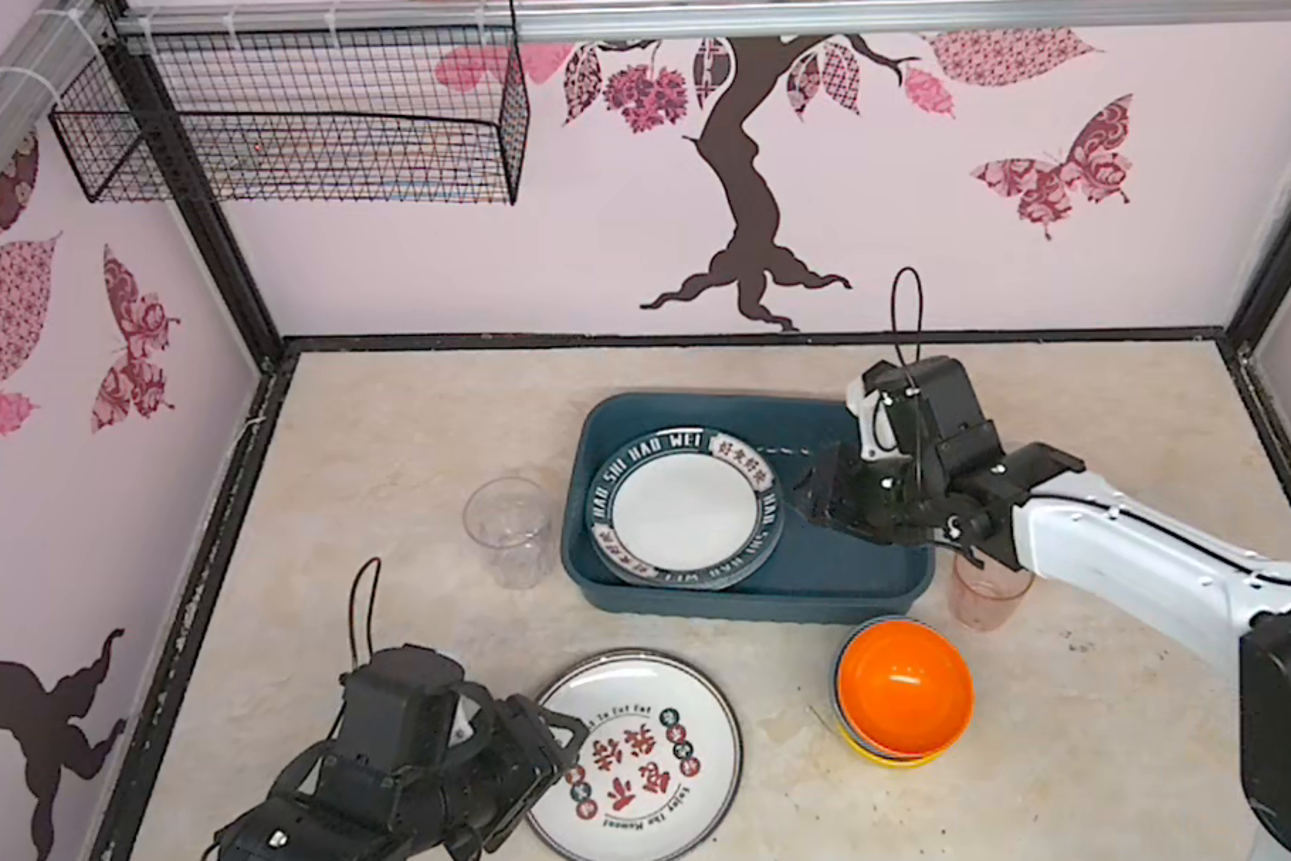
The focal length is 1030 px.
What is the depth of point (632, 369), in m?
1.218
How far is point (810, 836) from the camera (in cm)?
87.7
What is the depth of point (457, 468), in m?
1.119
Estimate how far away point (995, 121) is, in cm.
107.2
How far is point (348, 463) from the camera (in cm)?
114.4
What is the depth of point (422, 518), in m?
1.100
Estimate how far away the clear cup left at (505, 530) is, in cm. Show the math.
Real span ≈ 11.2 cm
Edge pixels: (505, 474), (505, 586)
Span in pixels = 586 - 474 = 112 px
Distance = focal length * real span / span in pixels = 1030 * 11.2 / 112 = 103.0 cm
